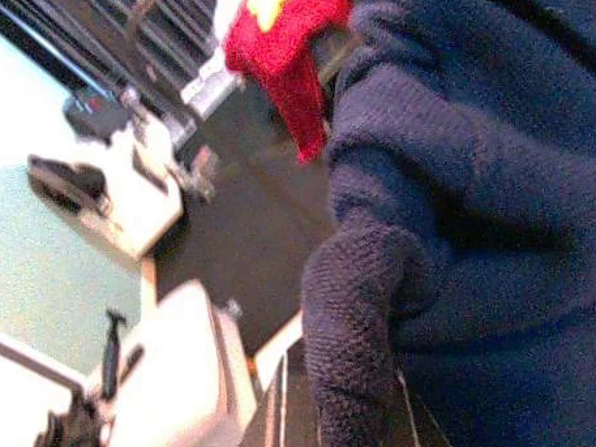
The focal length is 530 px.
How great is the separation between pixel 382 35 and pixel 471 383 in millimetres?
65

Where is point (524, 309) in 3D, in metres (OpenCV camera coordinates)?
(0.040, 0.015, 0.092)

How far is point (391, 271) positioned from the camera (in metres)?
0.076

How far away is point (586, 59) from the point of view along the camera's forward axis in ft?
0.305

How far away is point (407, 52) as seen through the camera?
3.83 inches

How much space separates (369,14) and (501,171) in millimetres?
40

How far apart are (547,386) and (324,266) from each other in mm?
49

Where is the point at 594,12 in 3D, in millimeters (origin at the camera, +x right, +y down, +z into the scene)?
(50, -35, 92)

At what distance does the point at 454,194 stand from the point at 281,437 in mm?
46

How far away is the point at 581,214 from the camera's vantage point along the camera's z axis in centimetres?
8.7

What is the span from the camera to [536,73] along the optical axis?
0.300ft

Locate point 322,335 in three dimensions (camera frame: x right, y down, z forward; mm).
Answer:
(3, 16, 73)

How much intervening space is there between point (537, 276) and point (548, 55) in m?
0.037

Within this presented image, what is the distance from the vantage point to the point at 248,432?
73mm

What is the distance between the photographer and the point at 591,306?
93mm

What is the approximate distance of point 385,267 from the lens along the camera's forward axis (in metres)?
0.076

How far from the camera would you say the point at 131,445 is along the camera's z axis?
1.090m
